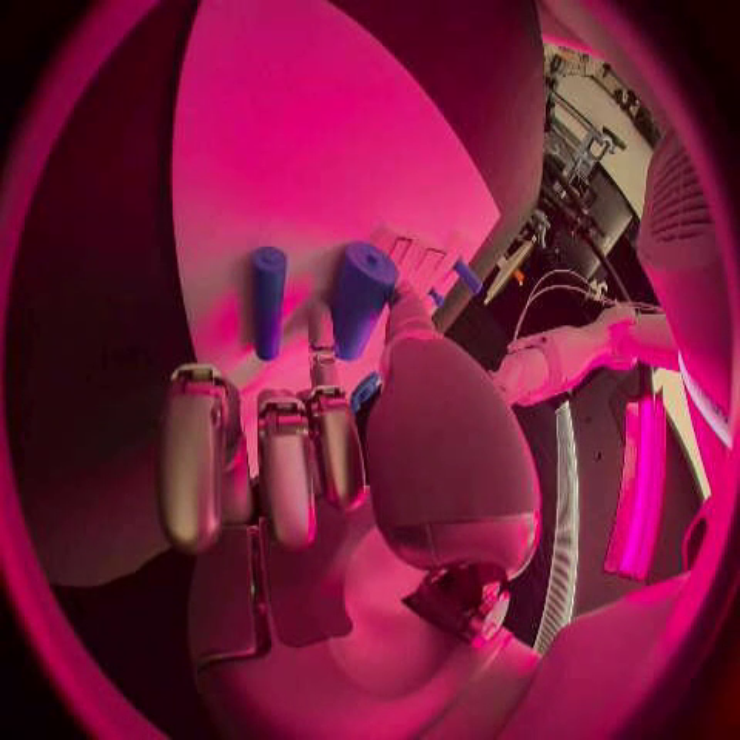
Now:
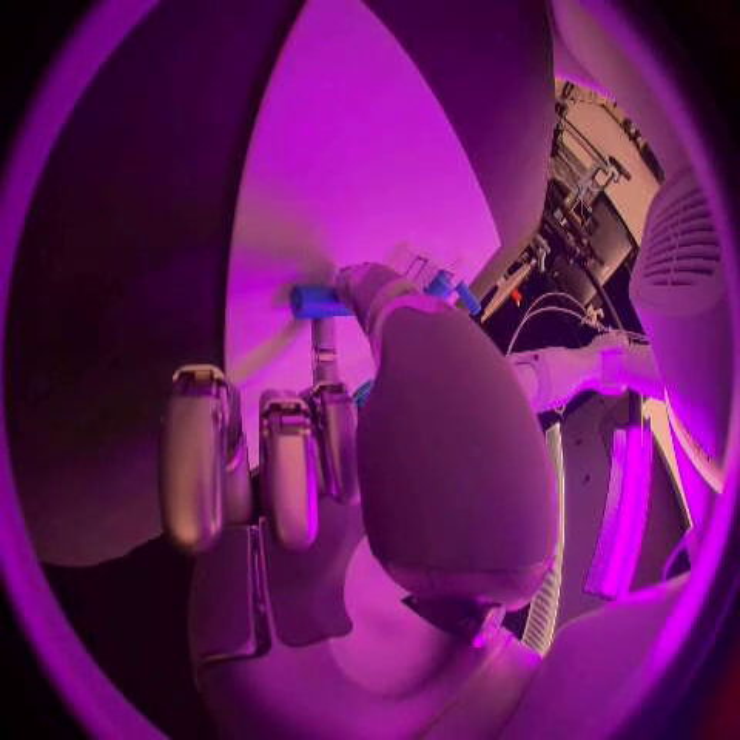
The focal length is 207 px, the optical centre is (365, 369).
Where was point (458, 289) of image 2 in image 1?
[457, 267]
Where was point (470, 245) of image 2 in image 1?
[467, 220]
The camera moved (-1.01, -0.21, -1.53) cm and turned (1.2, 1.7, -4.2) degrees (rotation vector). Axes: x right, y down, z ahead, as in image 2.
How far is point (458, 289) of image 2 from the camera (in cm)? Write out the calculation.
In image 1: (457, 267)
Lens distortion: too large to triangulate
Depth ~ 26.6 cm
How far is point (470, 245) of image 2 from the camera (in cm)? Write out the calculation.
In image 1: (467, 220)
Lens distortion: too large to triangulate
Depth ~ 21.6 cm
